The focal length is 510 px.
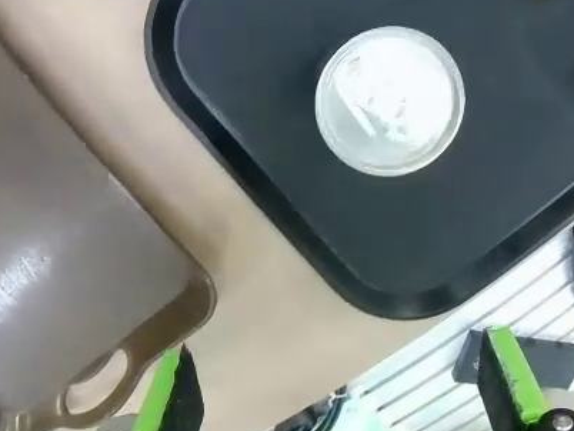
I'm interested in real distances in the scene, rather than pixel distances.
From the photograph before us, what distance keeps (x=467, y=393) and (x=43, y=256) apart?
0.46 metres

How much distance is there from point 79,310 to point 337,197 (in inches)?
7.88

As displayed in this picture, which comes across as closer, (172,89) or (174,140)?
(172,89)

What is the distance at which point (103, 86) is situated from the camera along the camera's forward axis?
0.965 feet

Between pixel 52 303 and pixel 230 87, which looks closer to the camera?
pixel 230 87

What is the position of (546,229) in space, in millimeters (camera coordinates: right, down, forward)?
(169, 9, 309)

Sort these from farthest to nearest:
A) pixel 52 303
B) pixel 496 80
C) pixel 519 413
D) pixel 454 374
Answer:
pixel 454 374, pixel 52 303, pixel 496 80, pixel 519 413

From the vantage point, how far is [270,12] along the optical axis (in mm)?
274

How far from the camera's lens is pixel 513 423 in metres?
0.10

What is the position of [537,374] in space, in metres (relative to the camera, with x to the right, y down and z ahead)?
(0.284, 0.184, 0.523)

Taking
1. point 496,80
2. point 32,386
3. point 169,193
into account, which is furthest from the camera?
point 32,386

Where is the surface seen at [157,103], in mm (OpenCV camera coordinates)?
(-78, -67, 297)

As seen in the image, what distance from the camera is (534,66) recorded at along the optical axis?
27.7cm

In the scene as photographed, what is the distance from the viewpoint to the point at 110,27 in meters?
0.28

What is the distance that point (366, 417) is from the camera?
1.782 ft

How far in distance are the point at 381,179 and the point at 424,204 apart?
32 mm

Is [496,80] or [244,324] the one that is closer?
[496,80]

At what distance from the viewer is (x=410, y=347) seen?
1.703 feet

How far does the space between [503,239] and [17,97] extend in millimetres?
328

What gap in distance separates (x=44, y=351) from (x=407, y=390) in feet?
1.23

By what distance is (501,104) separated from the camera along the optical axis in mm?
287

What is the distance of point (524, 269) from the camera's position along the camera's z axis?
49.0 centimetres

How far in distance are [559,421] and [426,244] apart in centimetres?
23.6
